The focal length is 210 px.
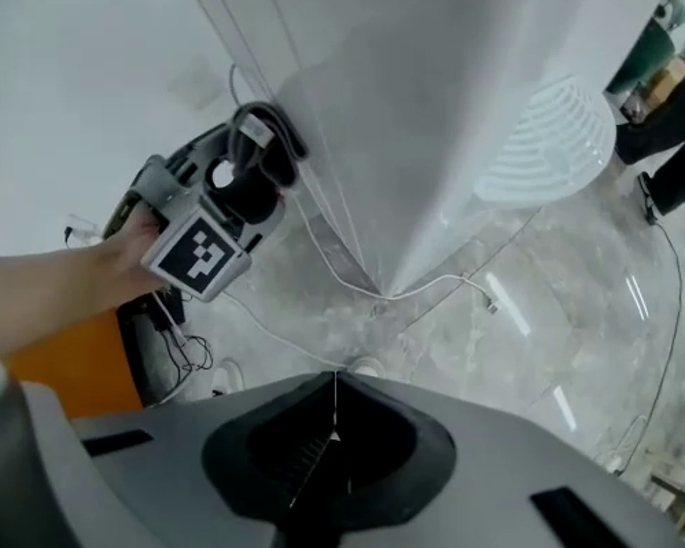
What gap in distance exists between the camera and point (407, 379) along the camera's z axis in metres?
0.46

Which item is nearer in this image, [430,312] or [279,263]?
[430,312]

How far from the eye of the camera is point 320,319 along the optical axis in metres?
0.53

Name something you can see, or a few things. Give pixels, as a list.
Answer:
- floor (564, 315)

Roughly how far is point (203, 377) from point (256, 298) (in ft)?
1.09

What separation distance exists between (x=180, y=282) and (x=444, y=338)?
1.662ft

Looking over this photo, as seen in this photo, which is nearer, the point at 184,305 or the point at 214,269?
the point at 214,269

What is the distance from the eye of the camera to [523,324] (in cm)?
41.6

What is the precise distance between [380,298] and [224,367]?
502mm

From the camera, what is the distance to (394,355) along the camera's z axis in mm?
473

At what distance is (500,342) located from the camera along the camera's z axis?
1.388ft

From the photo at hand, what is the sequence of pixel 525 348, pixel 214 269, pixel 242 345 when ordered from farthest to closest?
pixel 242 345
pixel 525 348
pixel 214 269

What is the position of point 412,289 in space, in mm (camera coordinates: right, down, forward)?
(170, 37, 490)

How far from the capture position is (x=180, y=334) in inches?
23.46

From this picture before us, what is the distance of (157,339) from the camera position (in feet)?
2.03

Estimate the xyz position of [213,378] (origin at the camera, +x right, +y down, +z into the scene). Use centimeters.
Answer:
(-40.0, 32.6, 54.9)

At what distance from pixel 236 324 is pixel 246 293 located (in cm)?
9.9

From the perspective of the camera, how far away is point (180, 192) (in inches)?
4.99
